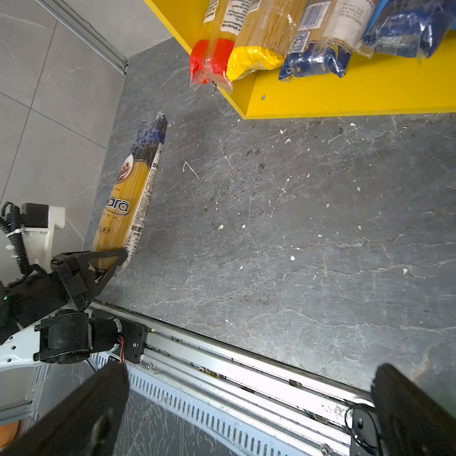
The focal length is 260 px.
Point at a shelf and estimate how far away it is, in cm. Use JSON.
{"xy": [413, 87], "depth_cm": 37.4}
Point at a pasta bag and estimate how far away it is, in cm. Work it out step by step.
Pixel: (133, 185)
Endpoints: (115, 184), (150, 196)
Span in the image = √((150 - 115)² + (196 - 184)²) = 37 px
Actual span ≈ 6.0 cm
Distance from the camera = focal length × actual span / span in the image = 260 × 6.0 / 37 = 42.2 cm
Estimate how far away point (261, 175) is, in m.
0.48
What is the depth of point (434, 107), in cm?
35.6
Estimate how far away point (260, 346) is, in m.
0.41
